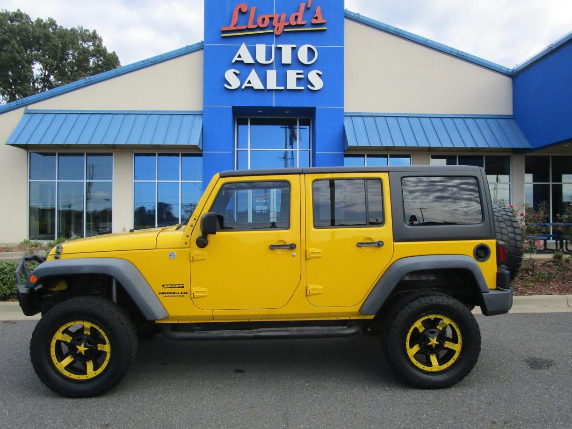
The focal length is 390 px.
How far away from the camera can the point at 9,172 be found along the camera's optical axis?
1502 centimetres

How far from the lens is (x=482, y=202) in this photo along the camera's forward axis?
3541mm

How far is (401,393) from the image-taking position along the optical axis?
3.34 m

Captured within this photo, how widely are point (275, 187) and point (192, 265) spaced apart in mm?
1017

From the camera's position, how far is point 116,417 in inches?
119

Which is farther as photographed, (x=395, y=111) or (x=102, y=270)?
(x=395, y=111)

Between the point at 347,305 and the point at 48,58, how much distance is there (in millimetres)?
35341

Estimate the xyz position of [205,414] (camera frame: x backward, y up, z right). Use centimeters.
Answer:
(-305, -158, -64)

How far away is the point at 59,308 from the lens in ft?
10.9

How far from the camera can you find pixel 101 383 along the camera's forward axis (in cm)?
331

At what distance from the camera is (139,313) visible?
365 cm

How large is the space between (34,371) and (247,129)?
13.1m

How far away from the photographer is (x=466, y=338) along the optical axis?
3.36 meters

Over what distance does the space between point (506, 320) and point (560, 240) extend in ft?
16.7

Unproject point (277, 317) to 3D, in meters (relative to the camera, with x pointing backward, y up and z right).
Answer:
(-3.51, -0.93, -0.08)

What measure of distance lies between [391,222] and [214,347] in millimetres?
2614

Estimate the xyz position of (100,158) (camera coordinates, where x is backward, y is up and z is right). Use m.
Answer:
(-15.09, 2.16, -7.13)

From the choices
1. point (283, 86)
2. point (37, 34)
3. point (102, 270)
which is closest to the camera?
point (102, 270)

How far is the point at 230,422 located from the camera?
2928mm

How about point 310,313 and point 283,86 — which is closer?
point 310,313

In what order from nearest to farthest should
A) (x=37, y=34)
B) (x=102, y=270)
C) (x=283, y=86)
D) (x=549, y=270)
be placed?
(x=102, y=270)
(x=549, y=270)
(x=283, y=86)
(x=37, y=34)

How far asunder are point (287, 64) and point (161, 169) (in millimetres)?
6285
